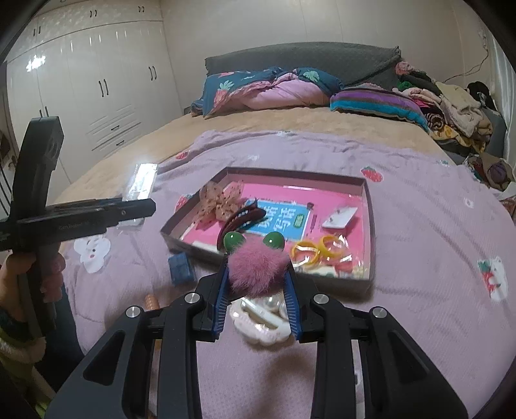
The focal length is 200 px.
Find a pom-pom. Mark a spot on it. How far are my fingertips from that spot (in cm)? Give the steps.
Where the fingertips would meet: at (257, 266), depth ≈ 12.9 cm
Pom-pom: at (257, 267), depth ≈ 10.0 cm
Ahead = object depth - fingertip depth = 10.0 - 12.9 = -2.9 cm
Right of the fingertips ≈ -0.1 cm
Down from the fingertips ≈ -0.8 cm
Distance = sqrt(ahead^2 + right^2 + down^2) = sqrt((-2.9)^2 + (-0.1)^2 + (-0.8)^2) = 3.0 cm
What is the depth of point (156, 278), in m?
0.259
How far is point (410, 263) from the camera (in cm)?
20.7
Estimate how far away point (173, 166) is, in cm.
55.2
